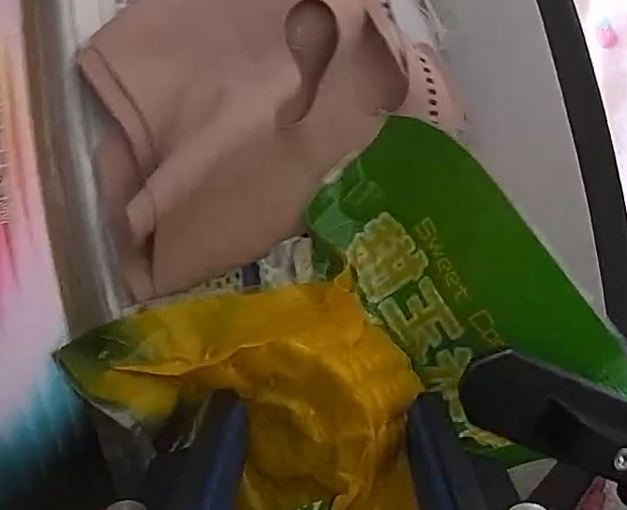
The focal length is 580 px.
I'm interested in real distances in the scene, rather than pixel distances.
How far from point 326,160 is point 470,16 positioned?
125mm

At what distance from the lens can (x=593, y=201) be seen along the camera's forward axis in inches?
8.53

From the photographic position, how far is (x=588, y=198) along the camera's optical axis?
0.218 meters

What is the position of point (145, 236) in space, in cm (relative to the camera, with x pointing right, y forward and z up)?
(-4.8, 16.0, 0.5)

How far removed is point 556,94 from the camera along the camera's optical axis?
0.734 feet

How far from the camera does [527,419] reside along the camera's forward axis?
14.3 centimetres

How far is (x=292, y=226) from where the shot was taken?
0.181m

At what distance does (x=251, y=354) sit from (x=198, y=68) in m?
0.086

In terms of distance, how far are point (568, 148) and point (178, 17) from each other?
16.3cm

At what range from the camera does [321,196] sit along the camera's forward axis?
0.594 ft

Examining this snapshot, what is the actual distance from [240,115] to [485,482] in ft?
0.397

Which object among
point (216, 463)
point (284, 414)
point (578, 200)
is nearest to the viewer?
point (216, 463)

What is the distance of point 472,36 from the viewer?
24.5 centimetres

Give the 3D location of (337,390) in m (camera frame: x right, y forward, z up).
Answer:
(0.006, 0.132, -0.032)

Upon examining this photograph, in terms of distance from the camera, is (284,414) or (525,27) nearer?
(284,414)

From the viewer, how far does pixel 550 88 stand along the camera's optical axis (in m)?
0.225

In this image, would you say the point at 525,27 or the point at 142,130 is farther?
the point at 525,27

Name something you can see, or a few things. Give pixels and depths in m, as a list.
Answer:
- black-rimmed white box (560, 24): 0.217 m
